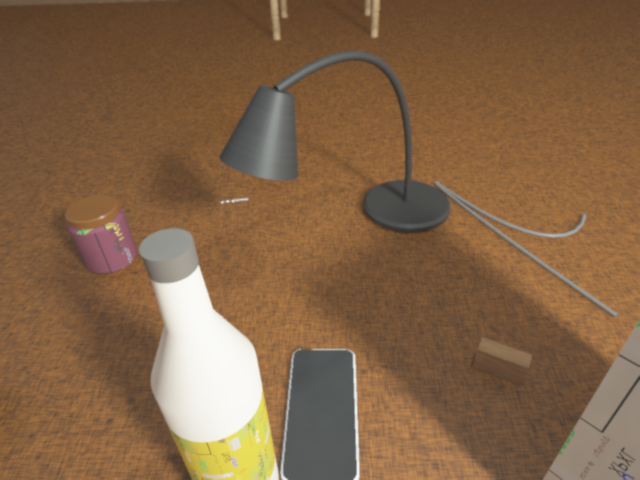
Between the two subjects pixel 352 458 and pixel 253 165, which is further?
pixel 253 165

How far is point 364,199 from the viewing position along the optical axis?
809 mm

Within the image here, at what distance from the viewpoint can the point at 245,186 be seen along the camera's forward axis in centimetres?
88.6

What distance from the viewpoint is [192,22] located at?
2.028 m

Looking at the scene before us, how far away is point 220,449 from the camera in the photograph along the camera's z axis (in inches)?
12.96

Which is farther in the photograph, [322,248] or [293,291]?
[322,248]

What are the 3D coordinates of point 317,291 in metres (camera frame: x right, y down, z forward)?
(-0.004, 0.075, 0.649)

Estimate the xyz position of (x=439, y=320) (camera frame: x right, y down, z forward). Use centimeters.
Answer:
(16.0, 10.8, 59.9)

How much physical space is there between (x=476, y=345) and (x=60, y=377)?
515 millimetres

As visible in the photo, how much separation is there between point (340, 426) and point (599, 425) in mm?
249

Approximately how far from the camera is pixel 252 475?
0.372 meters

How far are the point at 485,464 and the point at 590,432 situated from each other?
160mm

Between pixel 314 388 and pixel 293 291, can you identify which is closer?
pixel 314 388

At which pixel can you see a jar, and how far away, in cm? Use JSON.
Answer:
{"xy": [101, 234], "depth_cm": 64.6}

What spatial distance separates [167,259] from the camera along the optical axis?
0.246m

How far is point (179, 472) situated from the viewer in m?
0.452

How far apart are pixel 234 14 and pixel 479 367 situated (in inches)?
82.73

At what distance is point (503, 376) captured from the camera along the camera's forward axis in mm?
523
